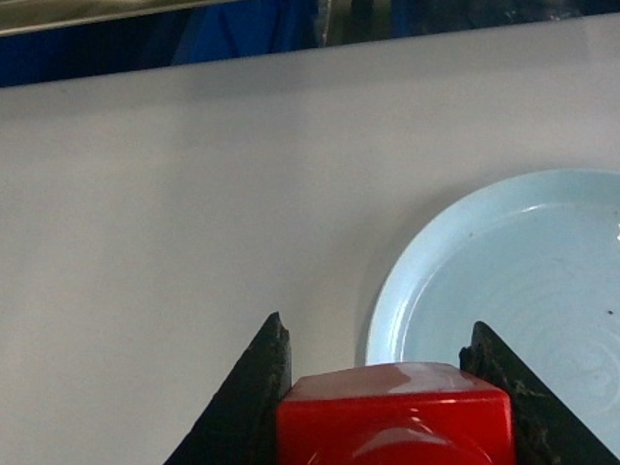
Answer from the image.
[request] please estimate depth for the red block at (406, 450)
I need it in mm. Return JSON.
[reply] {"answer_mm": 68}
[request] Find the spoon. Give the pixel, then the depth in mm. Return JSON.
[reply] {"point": null, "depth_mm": null}
[request] The spot at (493, 410) or the spot at (125, 452): which one is nearer the camera? Return JSON.
[reply] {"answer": "spot at (493, 410)"}
